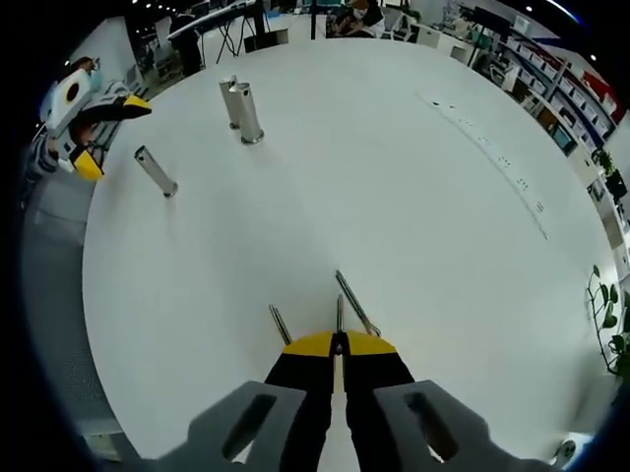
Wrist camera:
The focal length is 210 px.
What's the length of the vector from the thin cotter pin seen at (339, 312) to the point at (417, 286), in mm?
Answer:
about 59 millimetres
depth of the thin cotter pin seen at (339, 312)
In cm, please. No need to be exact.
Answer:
about 13 centimetres
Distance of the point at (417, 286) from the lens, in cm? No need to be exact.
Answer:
about 14 centimetres
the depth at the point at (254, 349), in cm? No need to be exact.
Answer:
about 12 centimetres
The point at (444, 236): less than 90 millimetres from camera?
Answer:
no
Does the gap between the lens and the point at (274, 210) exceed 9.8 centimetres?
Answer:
yes
